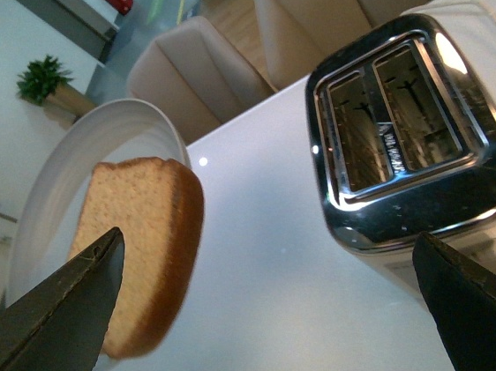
### To reach the bread seen at [146, 248], how far do I go left or right, up or down, forward or back (cm)? Leave out the unit. Use signs: + is left and down and forward.
(5.5, 5.6, 5.7)

### Would you say the toaster seen at [410, 150] is left or right of the gripper?
right

